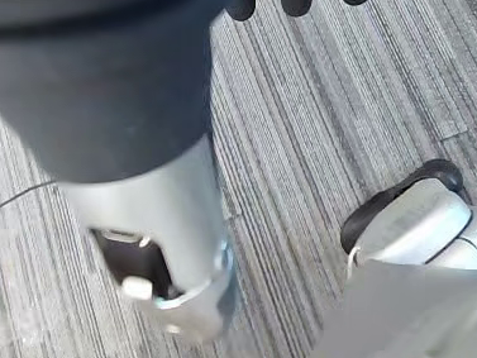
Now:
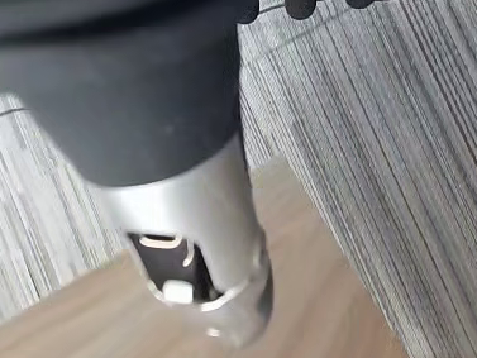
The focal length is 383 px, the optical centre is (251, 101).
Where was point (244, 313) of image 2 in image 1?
on the gripper
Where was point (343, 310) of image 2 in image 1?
out of view
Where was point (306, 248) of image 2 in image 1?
out of view
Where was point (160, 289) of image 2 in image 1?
on the gripper
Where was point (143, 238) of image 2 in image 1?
on the gripper
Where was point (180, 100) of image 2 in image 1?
on the gripper
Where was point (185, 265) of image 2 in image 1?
on the gripper
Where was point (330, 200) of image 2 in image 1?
out of view
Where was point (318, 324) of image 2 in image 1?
out of view
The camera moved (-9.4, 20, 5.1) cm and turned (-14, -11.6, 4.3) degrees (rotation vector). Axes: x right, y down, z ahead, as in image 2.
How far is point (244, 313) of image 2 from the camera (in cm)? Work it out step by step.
Match in image 1: it moves with the camera, so can't triangulate
Depth ≈ 7.7 cm
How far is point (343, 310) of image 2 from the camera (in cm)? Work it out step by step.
Match in image 1: out of view, so can't triangulate
Depth ≈ 53.6 cm
